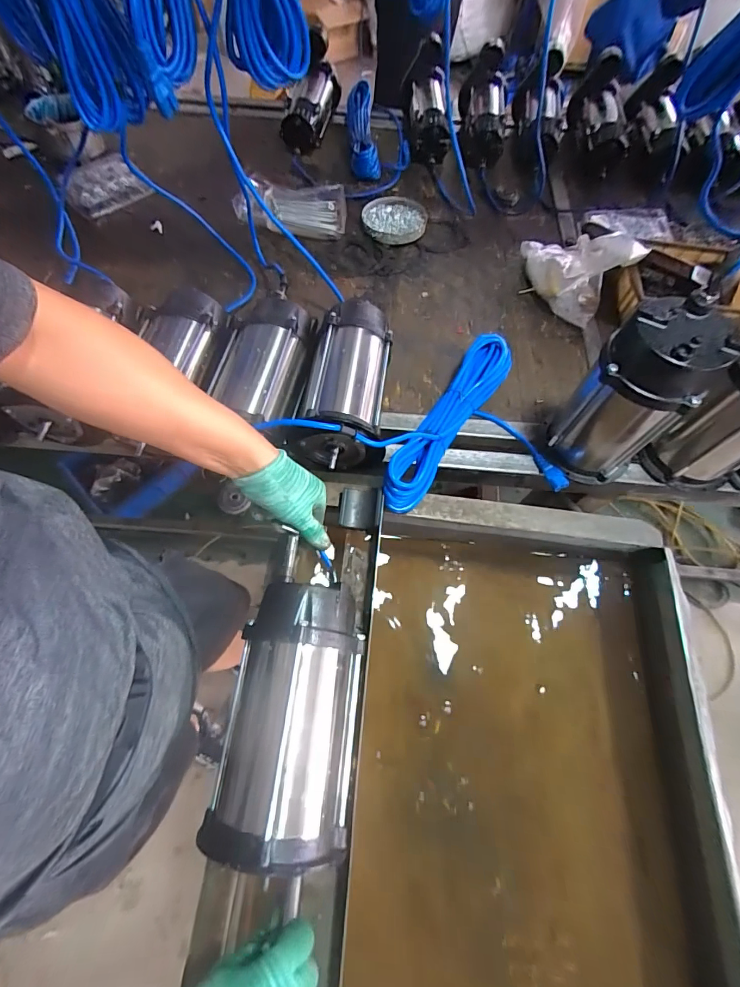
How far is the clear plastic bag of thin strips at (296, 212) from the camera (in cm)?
91.6
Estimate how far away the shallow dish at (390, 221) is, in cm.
91.2
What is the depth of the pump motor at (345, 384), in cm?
65.5
